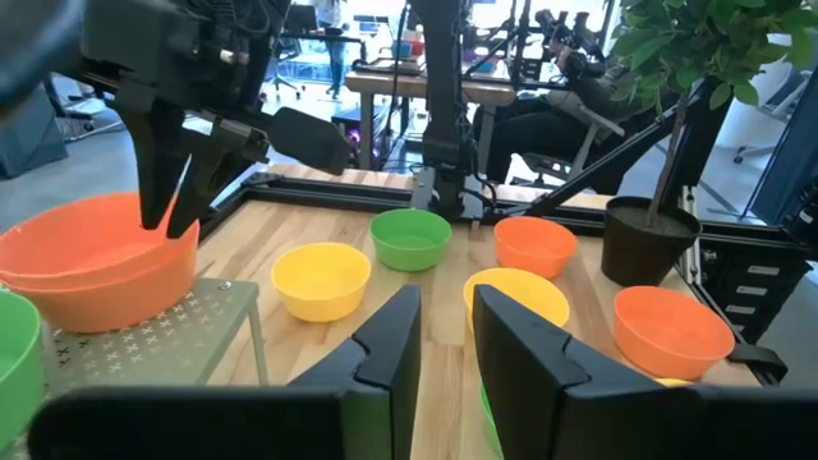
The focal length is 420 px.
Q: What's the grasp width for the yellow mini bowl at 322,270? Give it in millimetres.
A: around 112 millimetres
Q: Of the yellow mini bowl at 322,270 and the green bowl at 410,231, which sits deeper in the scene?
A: the green bowl
